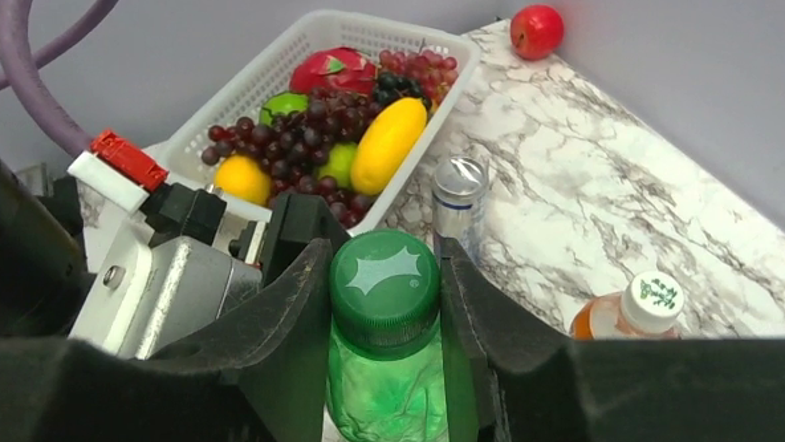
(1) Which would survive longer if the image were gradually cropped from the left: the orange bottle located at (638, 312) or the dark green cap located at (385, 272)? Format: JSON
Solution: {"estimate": "the orange bottle"}
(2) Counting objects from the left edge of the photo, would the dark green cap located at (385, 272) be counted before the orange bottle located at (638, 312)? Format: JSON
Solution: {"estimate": "yes"}
